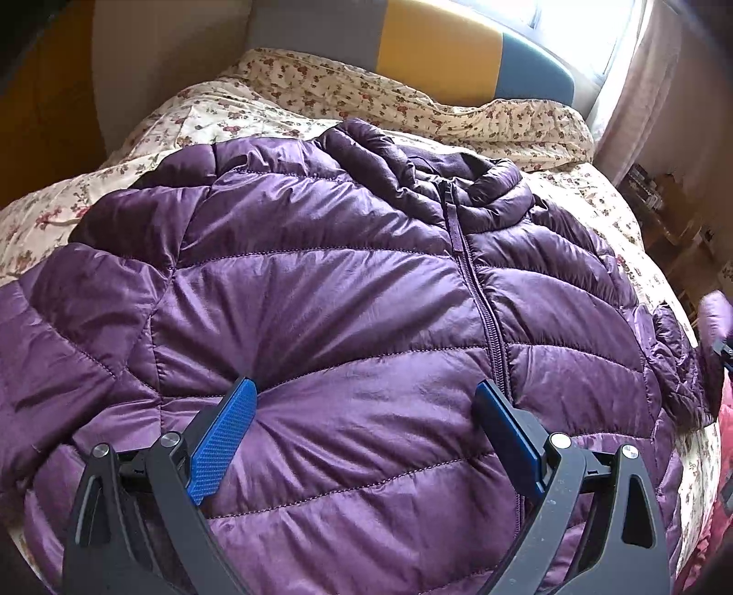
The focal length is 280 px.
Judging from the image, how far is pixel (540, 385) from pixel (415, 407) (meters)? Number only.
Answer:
0.072
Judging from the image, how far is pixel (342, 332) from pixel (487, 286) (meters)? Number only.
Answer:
0.090
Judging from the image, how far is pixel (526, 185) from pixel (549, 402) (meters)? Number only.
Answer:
0.184
